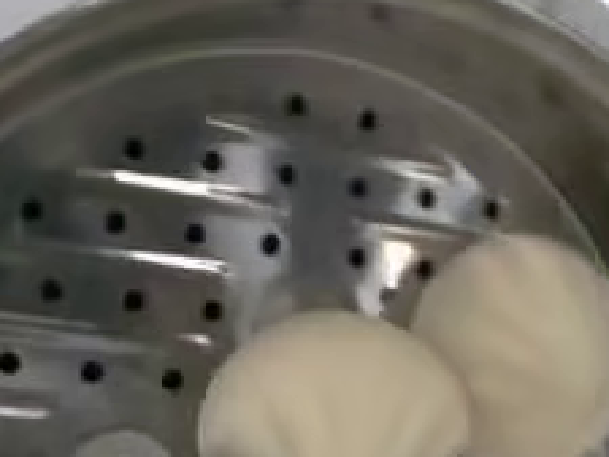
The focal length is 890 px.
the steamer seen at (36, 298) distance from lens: 26 cm
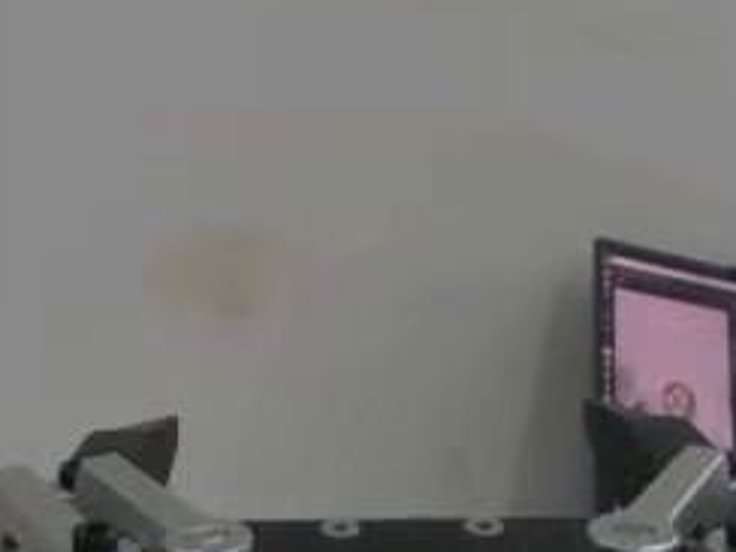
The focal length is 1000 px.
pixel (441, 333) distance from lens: 77 cm
